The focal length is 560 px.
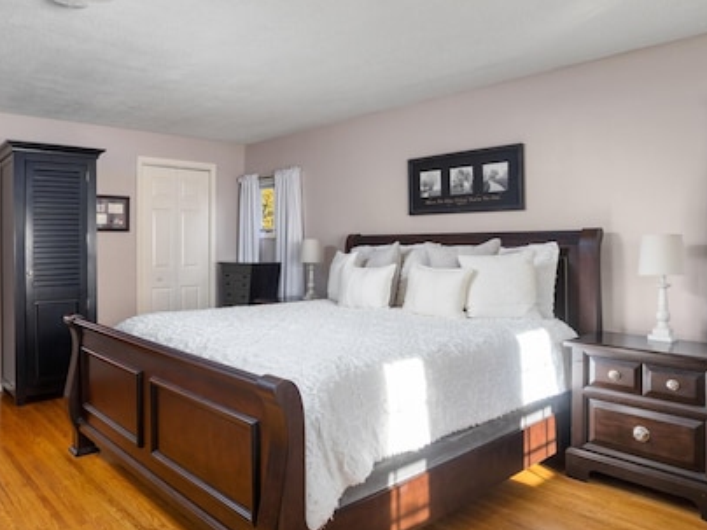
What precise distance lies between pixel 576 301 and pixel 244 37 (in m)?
2.50

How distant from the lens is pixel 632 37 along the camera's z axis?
3.23 metres

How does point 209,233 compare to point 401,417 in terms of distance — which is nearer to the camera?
point 401,417

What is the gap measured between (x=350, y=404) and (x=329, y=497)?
1.06 feet

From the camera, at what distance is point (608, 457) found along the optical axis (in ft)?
9.84

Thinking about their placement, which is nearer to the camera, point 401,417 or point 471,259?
point 401,417

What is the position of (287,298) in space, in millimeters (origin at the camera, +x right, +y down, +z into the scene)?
(-666, 337, 5611)

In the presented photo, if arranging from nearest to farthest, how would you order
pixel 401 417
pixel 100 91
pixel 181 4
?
1. pixel 401 417
2. pixel 181 4
3. pixel 100 91

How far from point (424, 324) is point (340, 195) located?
7.85 feet

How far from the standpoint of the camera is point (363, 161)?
200 inches

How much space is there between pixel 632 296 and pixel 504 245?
0.83 m

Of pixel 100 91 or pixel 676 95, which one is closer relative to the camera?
pixel 676 95

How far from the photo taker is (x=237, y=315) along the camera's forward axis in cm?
348

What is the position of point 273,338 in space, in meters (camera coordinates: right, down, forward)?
(-0.39, 0.36, 2.69)

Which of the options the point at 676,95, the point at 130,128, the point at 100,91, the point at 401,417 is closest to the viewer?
the point at 401,417

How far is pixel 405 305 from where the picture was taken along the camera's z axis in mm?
3780

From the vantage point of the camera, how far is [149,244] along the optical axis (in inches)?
222

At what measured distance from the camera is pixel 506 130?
160 inches

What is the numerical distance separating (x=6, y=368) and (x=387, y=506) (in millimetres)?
3912

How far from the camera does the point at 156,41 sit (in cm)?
311

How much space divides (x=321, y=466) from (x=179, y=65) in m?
2.76

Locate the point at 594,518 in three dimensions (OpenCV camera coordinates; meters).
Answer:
(1.12, 1.19, 2.66)

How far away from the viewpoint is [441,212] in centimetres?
444
